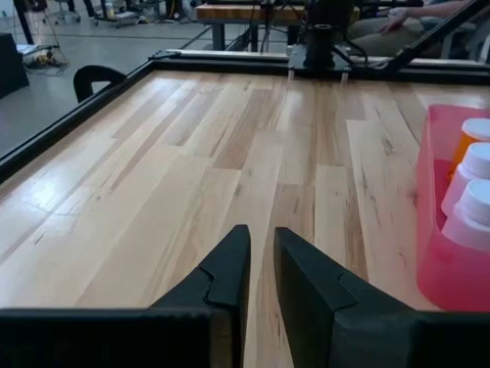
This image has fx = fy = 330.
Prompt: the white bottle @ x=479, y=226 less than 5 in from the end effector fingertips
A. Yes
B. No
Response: B

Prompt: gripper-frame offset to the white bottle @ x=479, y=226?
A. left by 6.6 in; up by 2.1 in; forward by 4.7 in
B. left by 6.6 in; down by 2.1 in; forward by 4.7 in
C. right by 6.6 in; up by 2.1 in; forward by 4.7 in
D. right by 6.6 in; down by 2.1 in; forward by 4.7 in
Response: D

